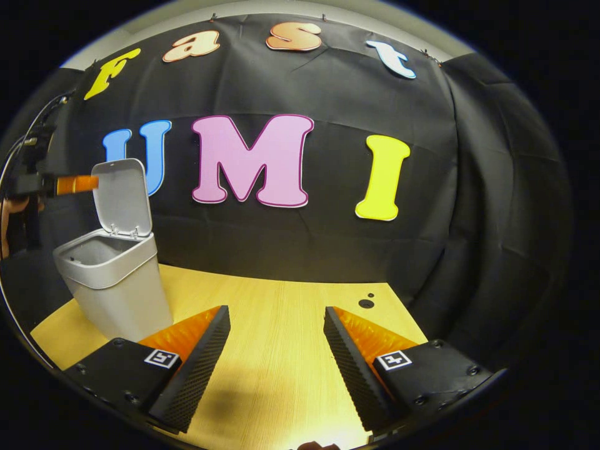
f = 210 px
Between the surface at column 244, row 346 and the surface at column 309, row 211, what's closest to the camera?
The surface at column 244, row 346.
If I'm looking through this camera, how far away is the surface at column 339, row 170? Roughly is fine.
Approximately 0.54 m.
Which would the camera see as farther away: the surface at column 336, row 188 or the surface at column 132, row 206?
The surface at column 336, row 188.
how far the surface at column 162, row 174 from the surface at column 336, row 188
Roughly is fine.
Approximately 0.53 m.
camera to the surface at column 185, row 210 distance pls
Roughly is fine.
Approximately 0.56 m.
